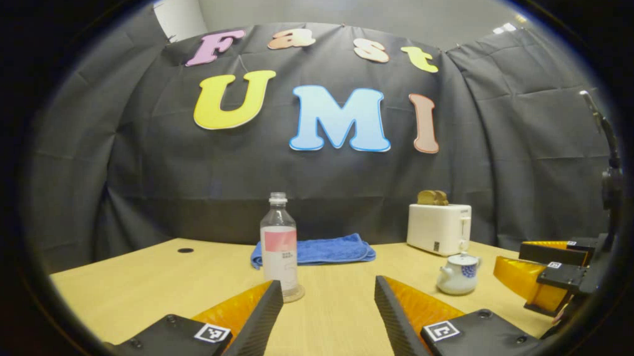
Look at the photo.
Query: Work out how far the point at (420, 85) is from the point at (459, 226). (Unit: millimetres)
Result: 811 mm.
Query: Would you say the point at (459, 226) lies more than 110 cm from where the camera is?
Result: No.
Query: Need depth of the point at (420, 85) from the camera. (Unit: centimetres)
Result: 83.2 cm.
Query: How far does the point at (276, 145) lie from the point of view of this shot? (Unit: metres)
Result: 0.718 m.
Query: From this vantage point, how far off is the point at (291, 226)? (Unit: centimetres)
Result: 32.0 cm.
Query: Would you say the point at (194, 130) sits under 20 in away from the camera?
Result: No.
